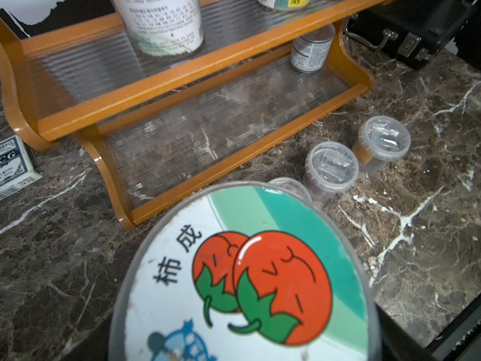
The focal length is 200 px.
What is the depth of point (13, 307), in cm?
24.9
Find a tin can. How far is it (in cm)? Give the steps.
Location: (163, 29)
Opposite edges: (125, 28), (202, 28)
Span in pixels = 202 - 125 = 77 px
True span ≈ 7.4 cm
Depth = focal length · true span / span in pixels = 200 · 7.4 / 77 = 19.2 cm
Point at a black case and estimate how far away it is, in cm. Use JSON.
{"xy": [420, 24], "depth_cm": 43.2}
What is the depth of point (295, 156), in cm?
35.4
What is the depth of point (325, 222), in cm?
7.0
